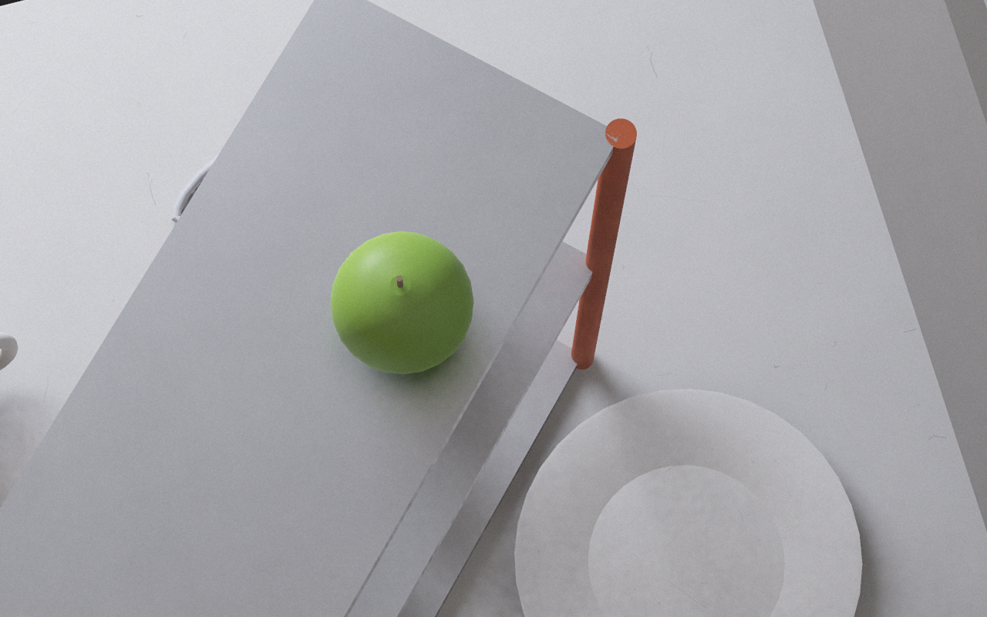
| camera depth of the point at (x=703, y=301) | 149 cm |
| closer: the point at (x=158, y=345) or the point at (x=860, y=544) | The point at (x=158, y=345) |
| closest to lens, the point at (x=230, y=334) or the point at (x=757, y=533) | The point at (x=230, y=334) |
| the point at (x=729, y=46) distance from viewpoint | 153 cm |
| the point at (x=618, y=163) range from camera | 109 cm |
